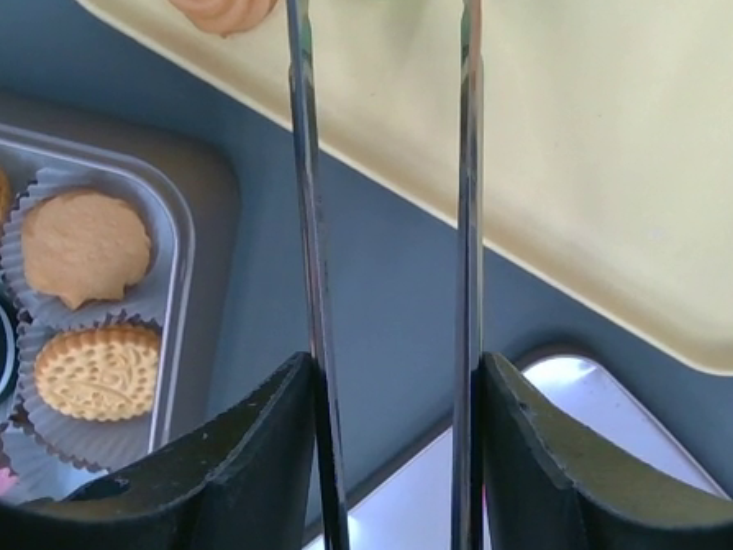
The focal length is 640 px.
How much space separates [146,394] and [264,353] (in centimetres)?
4.6

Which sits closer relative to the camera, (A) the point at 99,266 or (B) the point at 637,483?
(B) the point at 637,483

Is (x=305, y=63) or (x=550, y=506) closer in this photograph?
(x=550, y=506)

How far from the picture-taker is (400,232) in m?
0.240

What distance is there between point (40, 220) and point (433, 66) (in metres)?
0.142

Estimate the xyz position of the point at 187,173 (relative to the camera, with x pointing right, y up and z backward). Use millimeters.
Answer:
(-54, 31, -200)

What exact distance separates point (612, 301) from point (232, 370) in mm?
152

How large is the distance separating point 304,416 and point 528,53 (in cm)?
15.6

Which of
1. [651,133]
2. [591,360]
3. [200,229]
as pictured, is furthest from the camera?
[591,360]

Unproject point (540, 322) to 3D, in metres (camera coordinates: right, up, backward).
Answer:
(0.068, -0.019, -0.247)

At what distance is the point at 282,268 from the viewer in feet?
0.813

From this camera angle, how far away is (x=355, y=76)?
22.3 centimetres

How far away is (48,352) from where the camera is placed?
229 mm

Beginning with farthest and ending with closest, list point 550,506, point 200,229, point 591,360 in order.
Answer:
1. point 591,360
2. point 200,229
3. point 550,506

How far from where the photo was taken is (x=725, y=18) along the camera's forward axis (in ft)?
0.680

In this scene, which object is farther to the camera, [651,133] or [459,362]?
[459,362]

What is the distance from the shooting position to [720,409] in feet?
0.832

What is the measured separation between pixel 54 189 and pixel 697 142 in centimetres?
22.3

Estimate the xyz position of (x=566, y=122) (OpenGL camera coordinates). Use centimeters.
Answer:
(7.1, 5.4, -22.2)

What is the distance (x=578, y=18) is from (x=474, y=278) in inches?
3.88

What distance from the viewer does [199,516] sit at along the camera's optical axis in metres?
0.065

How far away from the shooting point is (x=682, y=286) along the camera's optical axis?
238mm

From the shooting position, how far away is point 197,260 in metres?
0.197
